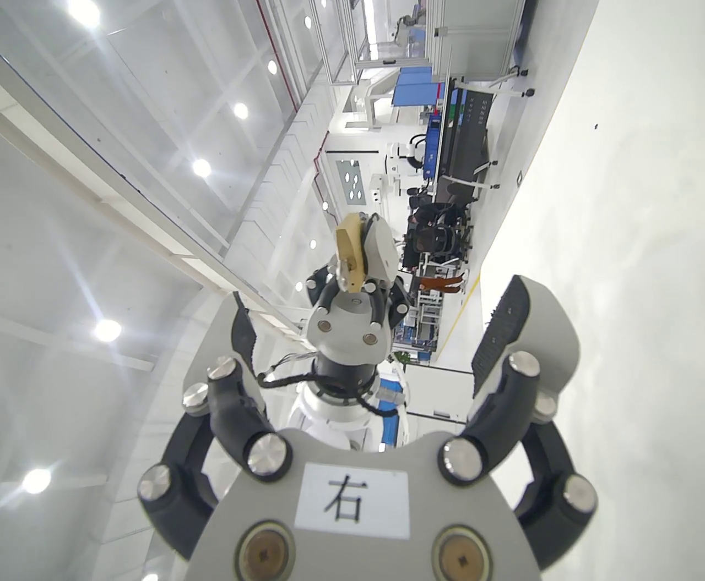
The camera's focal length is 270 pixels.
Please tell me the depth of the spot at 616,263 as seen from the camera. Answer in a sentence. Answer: The camera sees the spot at 616,263 at a depth of 20 cm.
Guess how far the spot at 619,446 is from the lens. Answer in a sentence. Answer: Measured from the camera, the spot at 619,446 is 17 cm away.
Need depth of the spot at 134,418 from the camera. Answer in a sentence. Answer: The picture puts the spot at 134,418 at a depth of 272 cm.
